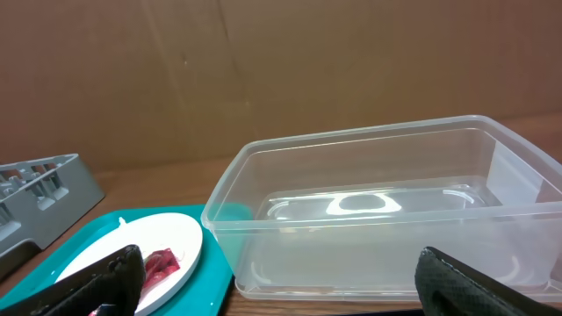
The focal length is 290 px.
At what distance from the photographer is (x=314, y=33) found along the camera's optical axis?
0.529m

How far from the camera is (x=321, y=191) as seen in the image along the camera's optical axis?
436mm

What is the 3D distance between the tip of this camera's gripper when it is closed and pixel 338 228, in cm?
15.1

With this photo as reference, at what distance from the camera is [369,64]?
1.782 ft

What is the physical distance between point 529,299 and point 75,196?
652mm

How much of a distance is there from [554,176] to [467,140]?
12.5cm

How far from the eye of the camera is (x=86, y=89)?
2.105ft

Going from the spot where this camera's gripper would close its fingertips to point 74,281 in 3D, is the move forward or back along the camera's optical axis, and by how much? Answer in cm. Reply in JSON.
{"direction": "back", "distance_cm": 2.8}

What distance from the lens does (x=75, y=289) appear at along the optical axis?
0.065 m

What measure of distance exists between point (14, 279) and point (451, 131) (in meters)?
0.642

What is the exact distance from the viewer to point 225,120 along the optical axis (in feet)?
2.077

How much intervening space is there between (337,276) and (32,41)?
764mm

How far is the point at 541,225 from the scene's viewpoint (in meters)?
0.208

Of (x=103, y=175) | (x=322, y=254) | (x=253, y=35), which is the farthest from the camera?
(x=103, y=175)

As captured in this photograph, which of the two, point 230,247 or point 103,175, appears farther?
point 103,175

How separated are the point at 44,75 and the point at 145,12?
302 millimetres

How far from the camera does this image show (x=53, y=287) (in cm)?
6.5

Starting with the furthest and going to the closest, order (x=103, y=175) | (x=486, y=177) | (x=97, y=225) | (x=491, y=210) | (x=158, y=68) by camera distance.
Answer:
1. (x=103, y=175)
2. (x=158, y=68)
3. (x=97, y=225)
4. (x=486, y=177)
5. (x=491, y=210)

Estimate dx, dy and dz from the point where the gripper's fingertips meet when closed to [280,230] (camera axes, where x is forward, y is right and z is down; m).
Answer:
(0.150, 0.002, 0.028)

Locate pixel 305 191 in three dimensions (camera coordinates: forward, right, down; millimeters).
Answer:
(440, 41, 54)

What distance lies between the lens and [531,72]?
0.518 metres

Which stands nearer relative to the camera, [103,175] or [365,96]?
[365,96]

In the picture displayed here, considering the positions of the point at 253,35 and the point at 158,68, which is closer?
the point at 253,35

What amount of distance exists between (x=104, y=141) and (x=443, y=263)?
2.575 ft

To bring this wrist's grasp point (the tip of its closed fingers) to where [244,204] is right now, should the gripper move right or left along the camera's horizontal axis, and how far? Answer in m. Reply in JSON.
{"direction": "left", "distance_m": 0.044}

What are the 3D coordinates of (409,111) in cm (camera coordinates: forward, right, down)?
(57.5, 26.6, -9.3)

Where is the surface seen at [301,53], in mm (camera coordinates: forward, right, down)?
(548, 44, -200)
